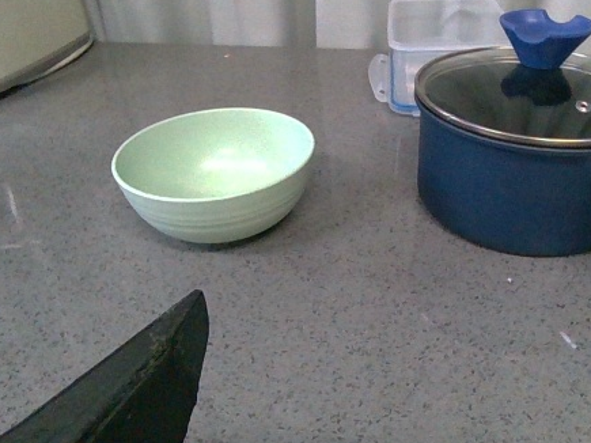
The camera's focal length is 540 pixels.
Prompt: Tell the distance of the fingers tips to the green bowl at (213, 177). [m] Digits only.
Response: 0.352

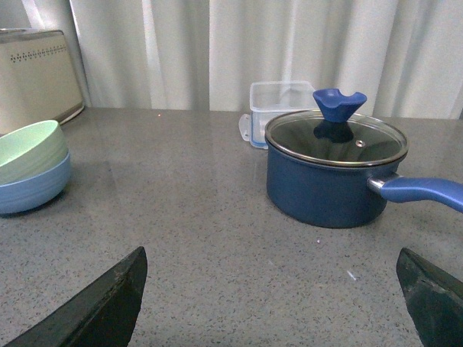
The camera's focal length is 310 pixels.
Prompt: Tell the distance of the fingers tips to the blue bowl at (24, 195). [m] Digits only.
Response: 0.366

